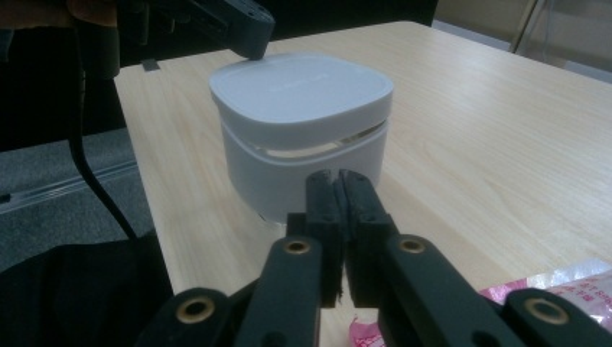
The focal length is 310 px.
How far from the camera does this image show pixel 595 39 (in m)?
1.34

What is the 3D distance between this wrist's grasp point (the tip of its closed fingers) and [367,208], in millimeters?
30

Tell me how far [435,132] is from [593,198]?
0.14 meters

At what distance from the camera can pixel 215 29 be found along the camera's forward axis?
0.19 meters

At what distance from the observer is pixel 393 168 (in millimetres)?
284

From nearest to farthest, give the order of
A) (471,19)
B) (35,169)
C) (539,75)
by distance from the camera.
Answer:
1. (539,75)
2. (35,169)
3. (471,19)

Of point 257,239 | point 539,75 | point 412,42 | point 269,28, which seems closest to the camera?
point 269,28

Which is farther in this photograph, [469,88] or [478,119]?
[469,88]

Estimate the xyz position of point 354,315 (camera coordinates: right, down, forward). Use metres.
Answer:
(0.028, 0.082, 0.180)

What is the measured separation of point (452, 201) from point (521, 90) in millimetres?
271

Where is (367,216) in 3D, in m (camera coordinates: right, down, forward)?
(0.016, 0.011, 0.080)

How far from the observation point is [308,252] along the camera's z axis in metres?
0.07

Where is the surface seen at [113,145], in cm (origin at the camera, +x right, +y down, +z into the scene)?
(-76.8, -11.2, 124.7)

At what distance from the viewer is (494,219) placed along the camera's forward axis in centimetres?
23.9

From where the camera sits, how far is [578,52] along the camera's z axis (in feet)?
4.60

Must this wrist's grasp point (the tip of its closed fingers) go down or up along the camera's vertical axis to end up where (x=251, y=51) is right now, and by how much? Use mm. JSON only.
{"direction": "up", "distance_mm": 79}

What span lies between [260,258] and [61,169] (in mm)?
1284

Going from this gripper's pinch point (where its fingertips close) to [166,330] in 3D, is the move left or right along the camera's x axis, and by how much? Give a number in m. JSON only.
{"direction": "left", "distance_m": 0.031}

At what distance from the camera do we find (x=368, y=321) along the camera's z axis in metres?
0.18

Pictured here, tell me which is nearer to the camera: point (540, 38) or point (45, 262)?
point (45, 262)

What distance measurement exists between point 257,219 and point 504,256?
174 mm

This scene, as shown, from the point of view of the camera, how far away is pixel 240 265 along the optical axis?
205 millimetres

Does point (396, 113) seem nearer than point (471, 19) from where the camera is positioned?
Yes

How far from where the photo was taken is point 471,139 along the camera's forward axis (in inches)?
12.65

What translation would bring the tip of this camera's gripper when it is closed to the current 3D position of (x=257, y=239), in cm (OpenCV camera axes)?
(-4.3, 4.0, 10.9)

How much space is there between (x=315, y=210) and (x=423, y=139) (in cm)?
26.6

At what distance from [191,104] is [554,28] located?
1765 millimetres
